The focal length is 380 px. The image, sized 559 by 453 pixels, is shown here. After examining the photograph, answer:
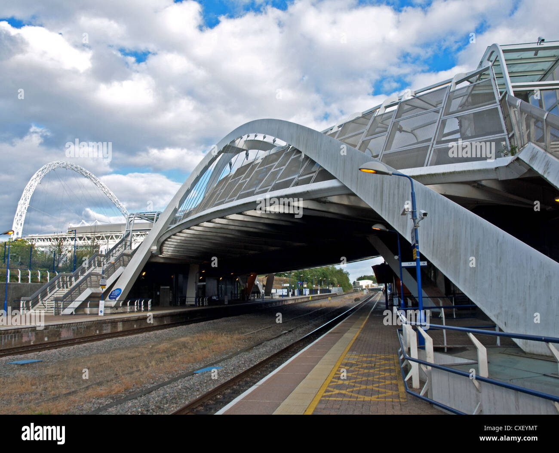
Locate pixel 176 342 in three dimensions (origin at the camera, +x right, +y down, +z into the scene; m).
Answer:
(-5.33, 6.04, 19.61)

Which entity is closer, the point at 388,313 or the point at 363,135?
the point at 363,135

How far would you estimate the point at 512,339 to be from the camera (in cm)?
868

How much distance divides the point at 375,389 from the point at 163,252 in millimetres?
33938

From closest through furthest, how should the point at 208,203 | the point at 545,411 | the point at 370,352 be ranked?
the point at 545,411 → the point at 370,352 → the point at 208,203

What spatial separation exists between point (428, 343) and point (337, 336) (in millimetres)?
12234

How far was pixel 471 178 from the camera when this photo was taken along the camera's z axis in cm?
1229

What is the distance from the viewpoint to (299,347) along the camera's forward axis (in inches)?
701

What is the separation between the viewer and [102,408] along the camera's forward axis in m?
8.27

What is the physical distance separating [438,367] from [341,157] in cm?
1062

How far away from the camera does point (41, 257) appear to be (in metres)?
77.3

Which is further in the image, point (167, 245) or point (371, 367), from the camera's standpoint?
point (167, 245)

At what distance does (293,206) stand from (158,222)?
66.0 feet

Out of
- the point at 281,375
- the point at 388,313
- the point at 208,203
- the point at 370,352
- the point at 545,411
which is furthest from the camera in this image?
the point at 388,313

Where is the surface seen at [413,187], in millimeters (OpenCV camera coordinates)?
(3894, -1123, 11016)

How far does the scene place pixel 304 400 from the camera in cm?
713

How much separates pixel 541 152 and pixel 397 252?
21551mm

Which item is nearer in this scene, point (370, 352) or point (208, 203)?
point (370, 352)

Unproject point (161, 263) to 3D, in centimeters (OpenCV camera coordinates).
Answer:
(-1491, 472, 4788)

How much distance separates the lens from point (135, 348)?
17922mm

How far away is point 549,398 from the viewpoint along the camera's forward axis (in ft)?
13.3

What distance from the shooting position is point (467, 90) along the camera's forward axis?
15.1m
